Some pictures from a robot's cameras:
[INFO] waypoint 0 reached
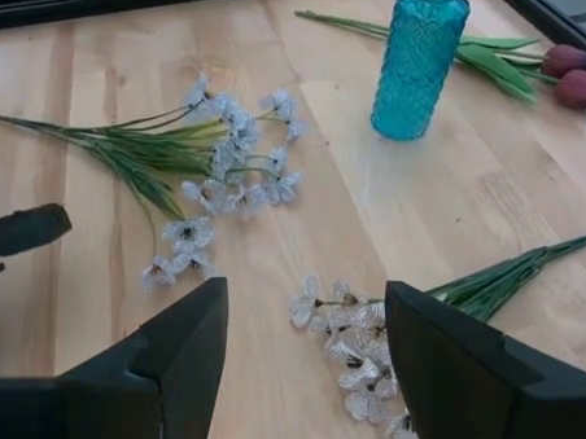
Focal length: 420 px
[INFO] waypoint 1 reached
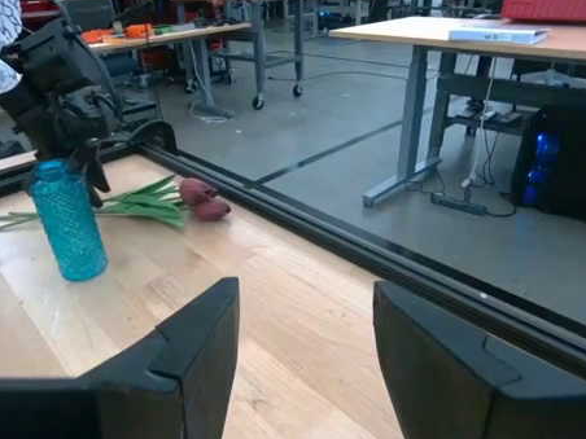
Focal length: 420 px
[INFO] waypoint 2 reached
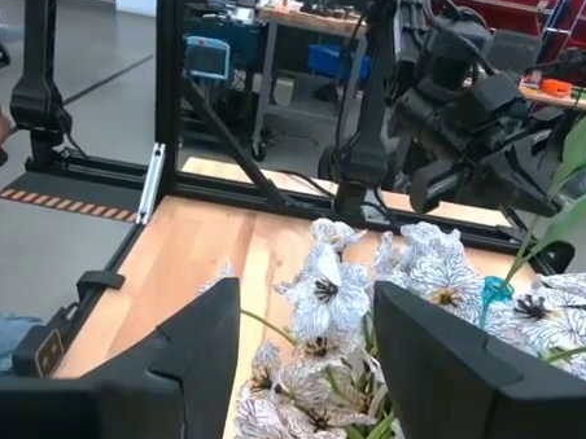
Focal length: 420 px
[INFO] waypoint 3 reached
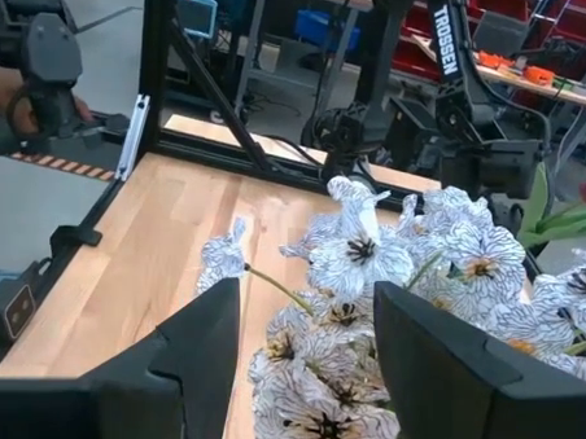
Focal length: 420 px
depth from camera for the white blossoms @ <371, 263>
5.7 inches
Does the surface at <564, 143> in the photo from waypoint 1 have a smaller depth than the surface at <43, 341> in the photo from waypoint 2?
no
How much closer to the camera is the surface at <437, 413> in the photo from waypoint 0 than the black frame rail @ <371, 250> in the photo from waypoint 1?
16.1 inches
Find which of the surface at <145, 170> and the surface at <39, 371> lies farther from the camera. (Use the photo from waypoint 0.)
the surface at <145, 170>
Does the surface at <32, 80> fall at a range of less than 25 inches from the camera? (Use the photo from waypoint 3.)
yes
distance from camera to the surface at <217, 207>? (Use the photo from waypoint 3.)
27.1 inches
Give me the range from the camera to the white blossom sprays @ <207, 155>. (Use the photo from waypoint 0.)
14.1 inches
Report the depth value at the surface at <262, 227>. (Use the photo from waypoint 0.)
13.0 inches
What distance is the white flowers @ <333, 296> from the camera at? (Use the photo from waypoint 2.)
6.5 inches
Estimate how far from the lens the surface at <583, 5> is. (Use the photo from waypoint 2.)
160.1 inches
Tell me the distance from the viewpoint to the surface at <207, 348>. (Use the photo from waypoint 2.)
2.7 inches
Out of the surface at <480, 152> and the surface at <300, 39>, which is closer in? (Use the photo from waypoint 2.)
the surface at <480, 152>
